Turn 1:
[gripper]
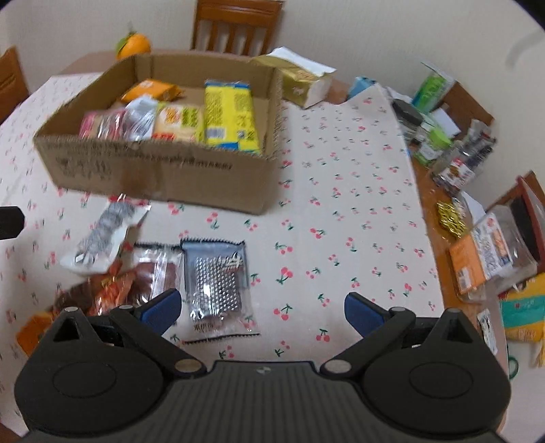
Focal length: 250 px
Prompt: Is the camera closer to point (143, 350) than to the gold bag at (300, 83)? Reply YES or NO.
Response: YES

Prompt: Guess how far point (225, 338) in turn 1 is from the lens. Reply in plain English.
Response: 0.193 meters or so.

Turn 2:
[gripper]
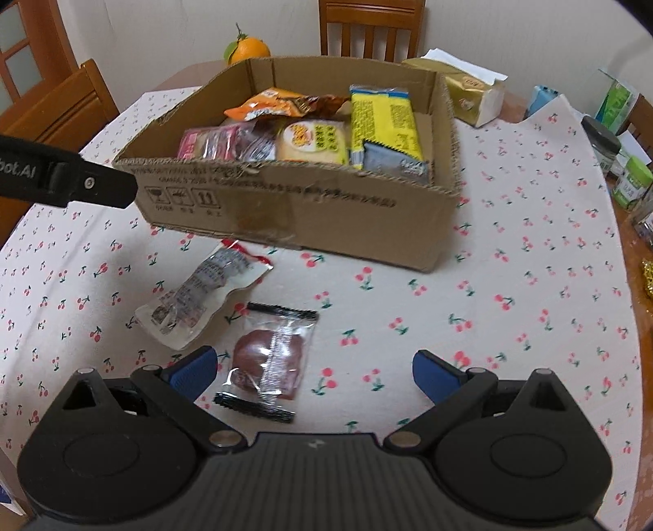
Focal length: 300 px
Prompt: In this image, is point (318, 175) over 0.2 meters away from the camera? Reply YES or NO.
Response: NO

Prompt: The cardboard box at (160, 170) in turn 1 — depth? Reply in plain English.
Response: Its depth is about 0.208 meters.

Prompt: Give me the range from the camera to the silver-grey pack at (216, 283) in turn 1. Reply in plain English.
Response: Roughly 0.199 meters from the viewpoint.

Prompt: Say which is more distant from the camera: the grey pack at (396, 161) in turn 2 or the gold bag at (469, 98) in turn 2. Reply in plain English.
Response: The gold bag.

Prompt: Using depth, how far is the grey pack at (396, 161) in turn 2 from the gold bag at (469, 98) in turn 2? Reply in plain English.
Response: About 0.208 meters apart.

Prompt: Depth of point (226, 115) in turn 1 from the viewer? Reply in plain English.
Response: It's about 0.296 meters away.

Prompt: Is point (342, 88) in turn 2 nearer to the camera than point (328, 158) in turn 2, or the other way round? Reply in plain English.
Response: Point (328, 158) in turn 2 sits closer.

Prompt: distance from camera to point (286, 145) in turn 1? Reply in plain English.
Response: That's 0.341 meters.

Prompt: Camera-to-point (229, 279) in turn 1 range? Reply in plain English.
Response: 0.204 meters or so.

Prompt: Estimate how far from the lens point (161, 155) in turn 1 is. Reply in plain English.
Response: I'd estimate 0.192 meters.

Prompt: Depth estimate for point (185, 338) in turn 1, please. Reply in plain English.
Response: Point (185, 338) in turn 1 sits about 0.185 meters away.

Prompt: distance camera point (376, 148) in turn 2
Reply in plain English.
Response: 0.234 meters or so.

